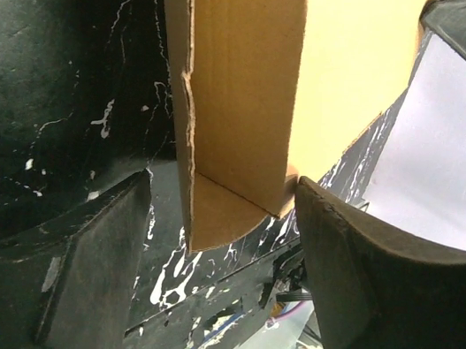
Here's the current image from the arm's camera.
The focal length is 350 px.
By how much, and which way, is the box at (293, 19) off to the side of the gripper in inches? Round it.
For the box: 1 in right.

